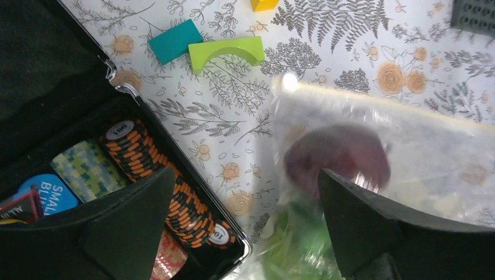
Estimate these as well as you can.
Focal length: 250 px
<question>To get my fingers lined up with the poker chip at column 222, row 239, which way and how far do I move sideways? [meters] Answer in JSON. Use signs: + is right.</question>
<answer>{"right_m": -0.025}</answer>
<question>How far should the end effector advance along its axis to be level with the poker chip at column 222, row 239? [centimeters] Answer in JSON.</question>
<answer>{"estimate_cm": 0.9}</answer>
